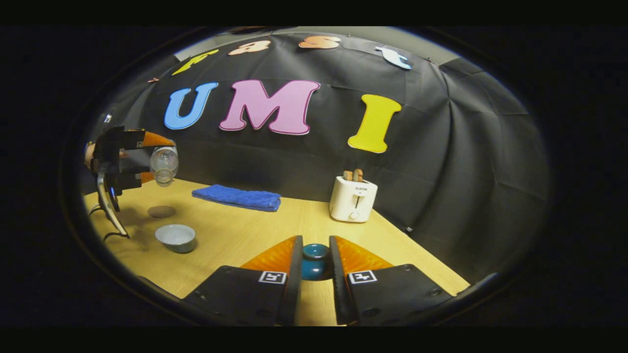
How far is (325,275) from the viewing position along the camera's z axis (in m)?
0.104

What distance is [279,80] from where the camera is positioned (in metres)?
0.549

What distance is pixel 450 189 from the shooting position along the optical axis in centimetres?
48.2

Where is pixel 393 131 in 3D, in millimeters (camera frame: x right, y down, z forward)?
(333, -239, 580)

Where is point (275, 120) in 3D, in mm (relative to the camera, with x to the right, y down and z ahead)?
(-160, -276, 577)

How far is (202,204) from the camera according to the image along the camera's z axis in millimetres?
434

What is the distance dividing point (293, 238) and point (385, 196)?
60.0 cm

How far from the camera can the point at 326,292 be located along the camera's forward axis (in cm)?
17.5

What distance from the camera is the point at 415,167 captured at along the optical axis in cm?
59.4

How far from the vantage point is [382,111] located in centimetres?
56.1

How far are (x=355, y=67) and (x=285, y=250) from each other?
80.9 cm

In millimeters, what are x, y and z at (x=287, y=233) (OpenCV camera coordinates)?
(-71, 154, 381)

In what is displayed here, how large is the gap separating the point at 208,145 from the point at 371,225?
0.767 metres

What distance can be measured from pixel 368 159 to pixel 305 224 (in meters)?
0.395

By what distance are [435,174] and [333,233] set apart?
58.2cm

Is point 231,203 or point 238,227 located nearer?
point 238,227

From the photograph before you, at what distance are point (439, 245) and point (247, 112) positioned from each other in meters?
1.024

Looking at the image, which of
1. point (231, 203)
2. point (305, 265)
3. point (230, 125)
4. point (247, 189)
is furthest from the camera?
point (247, 189)

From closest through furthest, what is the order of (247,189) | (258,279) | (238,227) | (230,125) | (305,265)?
(258,279) → (305,265) → (238,227) → (230,125) → (247,189)

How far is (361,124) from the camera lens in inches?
23.08

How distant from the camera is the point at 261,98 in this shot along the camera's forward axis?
552 mm

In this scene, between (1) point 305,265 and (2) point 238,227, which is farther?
(2) point 238,227

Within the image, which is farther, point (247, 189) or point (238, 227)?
point (247, 189)
